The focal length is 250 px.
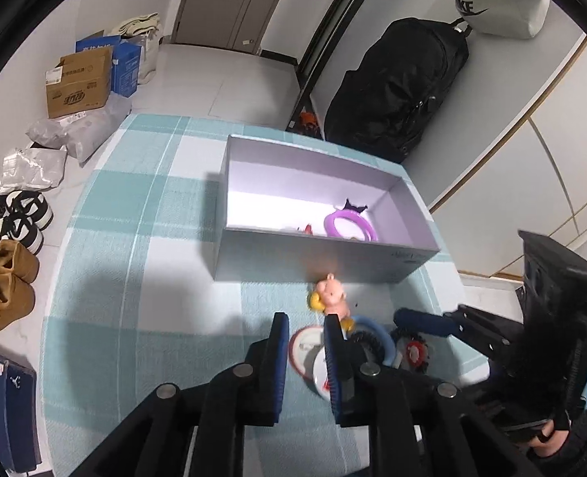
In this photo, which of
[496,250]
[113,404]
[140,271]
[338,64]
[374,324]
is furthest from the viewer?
[338,64]

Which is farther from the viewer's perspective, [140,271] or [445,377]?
[445,377]

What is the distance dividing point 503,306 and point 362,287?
1575mm

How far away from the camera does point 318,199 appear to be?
0.845 feet

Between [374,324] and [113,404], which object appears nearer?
[113,404]

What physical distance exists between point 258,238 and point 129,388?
12.4cm

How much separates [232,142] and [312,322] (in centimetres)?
15.4

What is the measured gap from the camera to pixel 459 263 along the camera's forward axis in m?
0.778

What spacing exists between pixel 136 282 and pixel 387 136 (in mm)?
534

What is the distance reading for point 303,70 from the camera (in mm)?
1819

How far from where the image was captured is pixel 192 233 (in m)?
0.192

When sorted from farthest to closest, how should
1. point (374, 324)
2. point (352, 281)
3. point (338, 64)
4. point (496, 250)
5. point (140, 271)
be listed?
point (338, 64) > point (496, 250) > point (352, 281) > point (374, 324) > point (140, 271)

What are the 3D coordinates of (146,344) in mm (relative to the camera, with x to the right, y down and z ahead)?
(-94, 65, 130)

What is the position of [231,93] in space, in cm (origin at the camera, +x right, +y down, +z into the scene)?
(-35.8, -83.0, 124.0)

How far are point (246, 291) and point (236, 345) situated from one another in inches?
1.65

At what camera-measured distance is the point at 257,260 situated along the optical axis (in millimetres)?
160

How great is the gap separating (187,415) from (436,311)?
261mm

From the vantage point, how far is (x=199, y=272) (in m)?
0.175

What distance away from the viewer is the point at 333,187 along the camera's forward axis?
24.9cm

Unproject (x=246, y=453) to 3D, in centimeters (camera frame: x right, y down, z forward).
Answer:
(-3.1, 12.9, 10.9)

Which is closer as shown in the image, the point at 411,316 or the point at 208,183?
the point at 411,316

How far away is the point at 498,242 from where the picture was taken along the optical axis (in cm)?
66.7

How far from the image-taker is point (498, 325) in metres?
0.147
